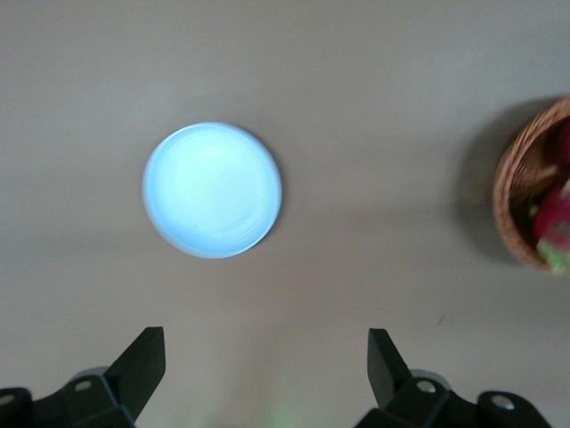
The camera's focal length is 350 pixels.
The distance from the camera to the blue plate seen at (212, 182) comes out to 52 centimeters.
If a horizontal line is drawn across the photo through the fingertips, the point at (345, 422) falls below it.
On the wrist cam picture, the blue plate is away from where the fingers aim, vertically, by 8 centimeters up.
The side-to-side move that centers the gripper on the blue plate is 10 centimeters left.
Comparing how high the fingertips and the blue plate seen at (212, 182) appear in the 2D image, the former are lower.
